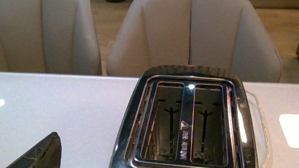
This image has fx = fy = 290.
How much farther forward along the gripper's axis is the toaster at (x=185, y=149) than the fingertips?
15.5 centimeters.
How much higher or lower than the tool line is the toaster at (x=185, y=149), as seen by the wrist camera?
Down 15.0 centimeters.
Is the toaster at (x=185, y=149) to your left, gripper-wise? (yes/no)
No.
